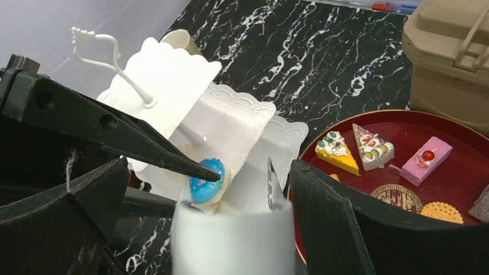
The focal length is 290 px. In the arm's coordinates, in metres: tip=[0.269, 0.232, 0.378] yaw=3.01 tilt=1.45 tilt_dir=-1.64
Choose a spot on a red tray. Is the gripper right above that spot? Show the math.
Red tray: pixel (454, 184)
Where the gripper would land: (316, 258)
Gap right in the picture ≈ 0.204 m
Gap up in the picture ≈ 0.081 m
Picture right, in the arm's axes = (cos(yaw), sin(yaw)) = (cos(3.01), sin(3.01)) = (-0.991, 0.131)
Picture up, in the arm's axes = (-sin(yaw), cos(yaw)) = (-0.131, -0.991)
Move = gap right × picture right + gap up × picture up = 0.204 × (-0.991, 0.131) + 0.081 × (-0.131, -0.991) = (-0.213, -0.054) m
Target = tip + move = (0.269, 0.232) + (-0.213, -0.054) = (0.056, 0.178) m
Length of the move = √((-0.213)² + (-0.054)²) = 0.220 m
Lined up (within 0.02 m)? 0.220 ≥ 0.02, so no
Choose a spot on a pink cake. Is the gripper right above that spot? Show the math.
Pink cake: pixel (433, 152)
Where the gripper would land: (316, 258)
Gap right in the picture ≈ 0.182 m
Gap up in the picture ≈ 0.113 m
Picture right, in the arm's axes = (cos(yaw), sin(yaw)) = (cos(3.01), sin(3.01)) = (-0.991, 0.131)
Picture up, in the arm's axes = (-sin(yaw), cos(yaw)) = (-0.131, -0.991)
Move = gap right × picture right + gap up × picture up = 0.182 × (-0.991, 0.131) + 0.113 × (-0.131, -0.991) = (-0.195, -0.088) m
Target = tip + move = (0.269, 0.232) + (-0.195, -0.088) = (0.074, 0.144) m
Length of the move = √((-0.195)² + (-0.088)²) = 0.214 m
Lined up (within 0.02 m)? 0.214 ≥ 0.02, so no
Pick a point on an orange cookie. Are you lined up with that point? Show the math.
Orange cookie: pixel (439, 211)
Where the gripper would land: (316, 258)
Gap right in the picture ≈ 0.171 m
Gap up in the picture ≈ 0.045 m
Picture right, in the arm's axes = (cos(yaw), sin(yaw)) = (cos(3.01), sin(3.01)) = (-0.991, 0.131)
Picture up, in the arm's axes = (-sin(yaw), cos(yaw)) = (-0.131, -0.991)
Move = gap right × picture right + gap up × picture up = 0.171 × (-0.991, 0.131) + 0.045 × (-0.131, -0.991) = (-0.175, -0.022) m
Target = tip + move = (0.269, 0.232) + (-0.175, -0.022) = (0.094, 0.210) m
Length of the move = √((-0.175)² + (-0.022)²) = 0.176 m
Lined up (within 0.02 m)? 0.176 ≥ 0.02, so no
